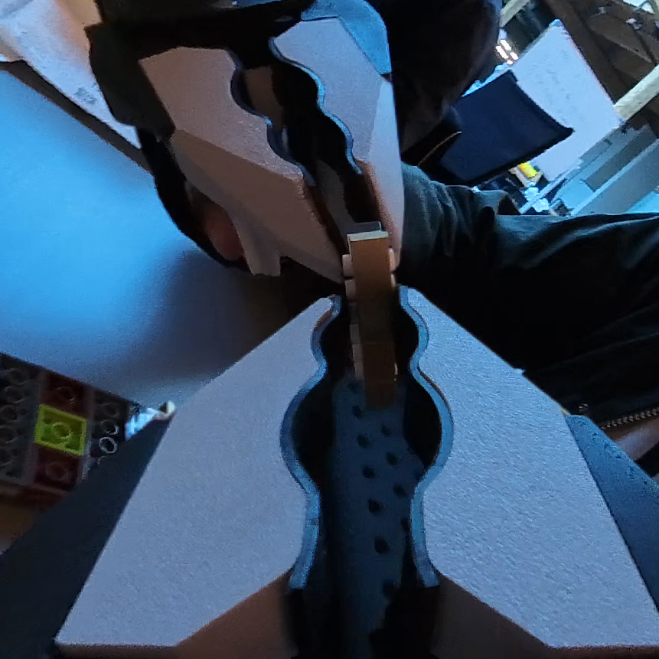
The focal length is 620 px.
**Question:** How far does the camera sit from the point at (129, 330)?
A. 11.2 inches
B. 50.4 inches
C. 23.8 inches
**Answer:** A

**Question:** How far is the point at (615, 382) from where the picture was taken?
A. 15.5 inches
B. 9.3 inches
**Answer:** A

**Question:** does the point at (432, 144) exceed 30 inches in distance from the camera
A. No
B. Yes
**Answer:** B

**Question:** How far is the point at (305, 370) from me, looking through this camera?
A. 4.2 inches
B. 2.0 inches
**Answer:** A

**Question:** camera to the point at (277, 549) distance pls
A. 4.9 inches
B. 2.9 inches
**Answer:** B

